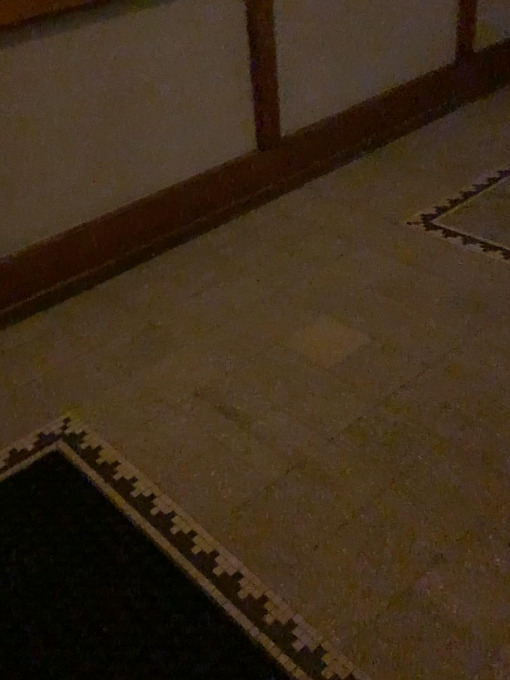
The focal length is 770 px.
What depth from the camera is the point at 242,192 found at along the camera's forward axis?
2.97 m

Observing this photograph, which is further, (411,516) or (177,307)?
(177,307)

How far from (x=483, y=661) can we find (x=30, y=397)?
53.4 inches

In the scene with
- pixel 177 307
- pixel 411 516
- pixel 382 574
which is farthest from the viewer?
pixel 177 307

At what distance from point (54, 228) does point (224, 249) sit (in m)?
0.61

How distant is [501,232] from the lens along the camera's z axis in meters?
2.72

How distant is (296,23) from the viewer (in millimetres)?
2840

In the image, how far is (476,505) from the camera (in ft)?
5.72

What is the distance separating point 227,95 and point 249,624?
6.26 ft

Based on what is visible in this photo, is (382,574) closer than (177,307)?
Yes

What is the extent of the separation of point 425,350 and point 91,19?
1.40 metres

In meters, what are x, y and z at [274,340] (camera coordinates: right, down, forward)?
(0.06, 0.00, 2.31)

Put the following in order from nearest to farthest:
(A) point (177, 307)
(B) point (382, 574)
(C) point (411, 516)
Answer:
1. (B) point (382, 574)
2. (C) point (411, 516)
3. (A) point (177, 307)

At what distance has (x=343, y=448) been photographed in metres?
1.92

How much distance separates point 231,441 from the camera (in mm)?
1969

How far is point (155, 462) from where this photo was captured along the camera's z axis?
193 centimetres

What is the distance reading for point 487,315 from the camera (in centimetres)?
233

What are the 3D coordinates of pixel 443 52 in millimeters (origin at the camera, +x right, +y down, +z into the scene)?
(867, -1321, 3495)

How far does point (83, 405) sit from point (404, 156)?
190cm

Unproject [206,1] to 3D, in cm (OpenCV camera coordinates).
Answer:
(-16, -113, 253)

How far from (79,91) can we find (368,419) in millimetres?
1339

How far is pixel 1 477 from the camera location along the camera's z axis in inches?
75.8
